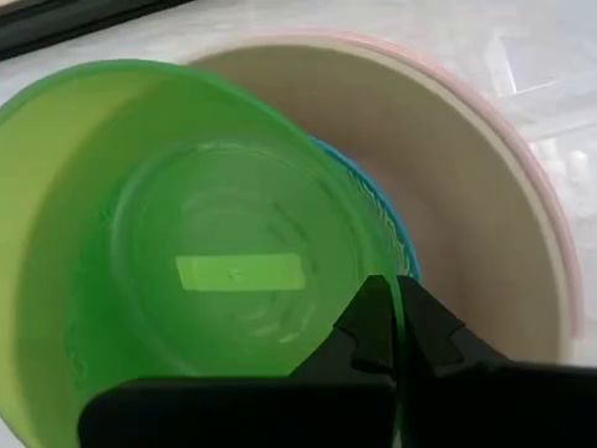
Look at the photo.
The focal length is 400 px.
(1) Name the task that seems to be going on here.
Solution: Stacking or unstacking bowls
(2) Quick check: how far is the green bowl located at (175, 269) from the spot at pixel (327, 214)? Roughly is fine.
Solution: 6 cm.
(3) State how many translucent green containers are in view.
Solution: There is one translucent green container.
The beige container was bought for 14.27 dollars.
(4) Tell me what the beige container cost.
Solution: The beige container cost 14.27 dollars.
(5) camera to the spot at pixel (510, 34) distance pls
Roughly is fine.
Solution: 17 cm.
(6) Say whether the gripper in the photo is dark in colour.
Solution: Yes, it is.
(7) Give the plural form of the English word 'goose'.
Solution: The plural of 'goose' is 'geese'.
